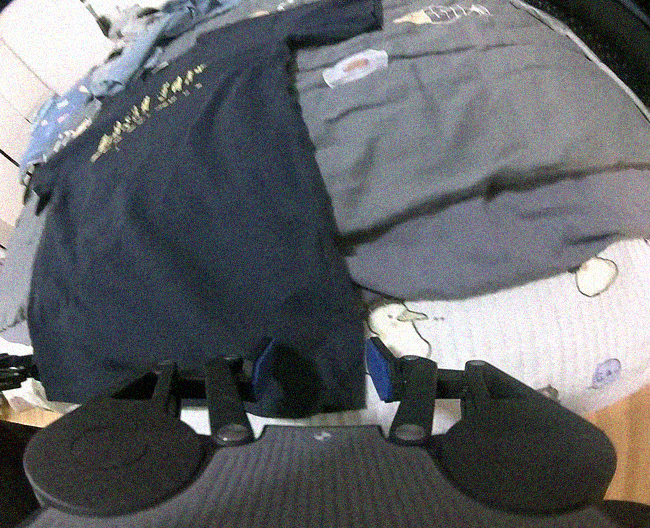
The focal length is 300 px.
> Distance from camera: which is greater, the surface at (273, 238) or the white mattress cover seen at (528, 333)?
The more distant is the surface at (273, 238).
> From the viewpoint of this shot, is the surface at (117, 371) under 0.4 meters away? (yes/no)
yes
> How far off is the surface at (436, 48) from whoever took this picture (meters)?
It's roughly 0.225 meters from the lens.
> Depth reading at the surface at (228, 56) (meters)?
Around 0.341 meters.
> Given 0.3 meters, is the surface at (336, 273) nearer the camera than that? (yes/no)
yes
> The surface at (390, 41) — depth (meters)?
Maybe 0.253 meters.
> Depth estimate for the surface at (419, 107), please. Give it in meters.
About 0.199 meters.
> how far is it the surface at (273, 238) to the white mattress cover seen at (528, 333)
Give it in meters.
I'd say 0.176 meters.
